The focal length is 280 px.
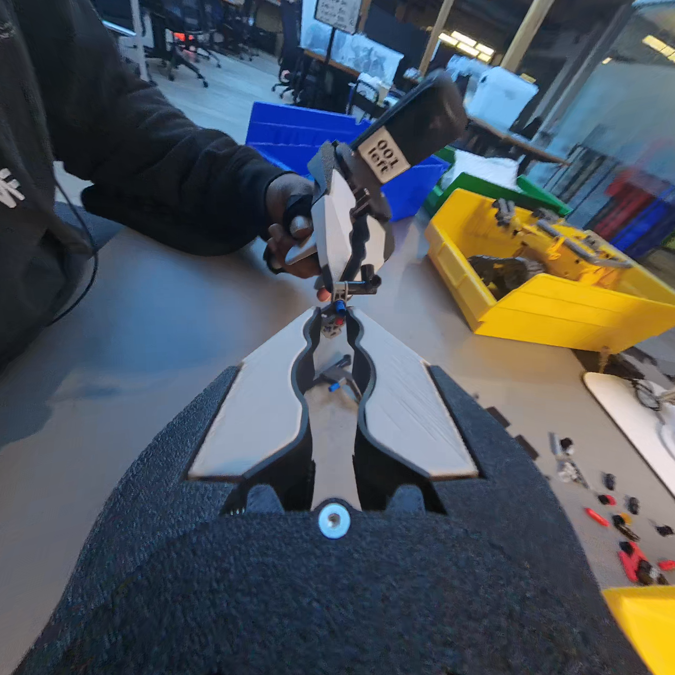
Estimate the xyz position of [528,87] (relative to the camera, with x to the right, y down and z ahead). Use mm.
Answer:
(2070, -2715, 3073)

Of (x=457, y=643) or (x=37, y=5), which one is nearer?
(x=457, y=643)

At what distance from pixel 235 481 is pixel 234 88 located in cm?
494.1

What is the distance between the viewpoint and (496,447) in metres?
0.07

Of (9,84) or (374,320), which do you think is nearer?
(9,84)

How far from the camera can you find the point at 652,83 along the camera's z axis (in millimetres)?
3514

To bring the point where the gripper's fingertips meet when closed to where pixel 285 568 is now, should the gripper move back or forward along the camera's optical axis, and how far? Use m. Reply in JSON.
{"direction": "back", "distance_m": 0.107}

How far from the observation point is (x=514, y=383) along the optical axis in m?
0.32

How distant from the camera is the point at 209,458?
0.07 metres

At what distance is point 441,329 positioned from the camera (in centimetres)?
34.4

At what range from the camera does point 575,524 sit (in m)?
0.22

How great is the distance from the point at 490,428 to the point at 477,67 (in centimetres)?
490.4

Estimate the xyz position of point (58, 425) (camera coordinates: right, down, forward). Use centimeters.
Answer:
(-16.2, 5.1, 16.4)

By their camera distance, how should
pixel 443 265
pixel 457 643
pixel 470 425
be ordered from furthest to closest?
pixel 443 265
pixel 470 425
pixel 457 643

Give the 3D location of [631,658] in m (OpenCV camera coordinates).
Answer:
(0.042, 0.046, 0.041)

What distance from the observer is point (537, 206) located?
1.911 ft

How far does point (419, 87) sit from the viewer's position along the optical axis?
7.92 inches

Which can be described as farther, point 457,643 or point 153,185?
point 153,185

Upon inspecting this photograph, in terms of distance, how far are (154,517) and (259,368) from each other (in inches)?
1.84

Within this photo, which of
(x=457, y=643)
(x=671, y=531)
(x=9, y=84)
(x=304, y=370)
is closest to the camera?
(x=457, y=643)

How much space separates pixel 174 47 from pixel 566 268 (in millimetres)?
4643

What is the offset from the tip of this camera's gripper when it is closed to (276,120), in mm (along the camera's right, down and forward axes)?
(-95, -323, 288)

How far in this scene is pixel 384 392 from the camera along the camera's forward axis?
3.33 inches

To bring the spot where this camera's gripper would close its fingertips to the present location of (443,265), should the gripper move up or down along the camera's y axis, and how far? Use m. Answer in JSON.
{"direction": "up", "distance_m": 0.087}

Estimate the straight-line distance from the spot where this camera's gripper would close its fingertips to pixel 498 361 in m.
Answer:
0.27

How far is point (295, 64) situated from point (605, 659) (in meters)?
3.93
